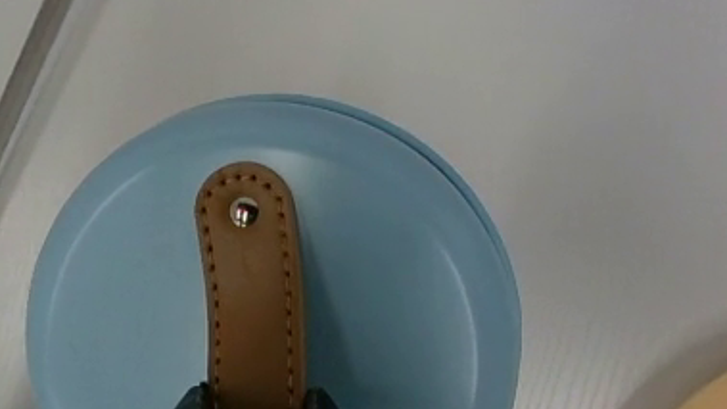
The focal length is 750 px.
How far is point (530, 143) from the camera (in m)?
0.351
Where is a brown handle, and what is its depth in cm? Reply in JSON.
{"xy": [252, 310], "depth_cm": 14.4}
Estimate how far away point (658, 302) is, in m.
0.343
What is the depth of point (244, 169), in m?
0.146
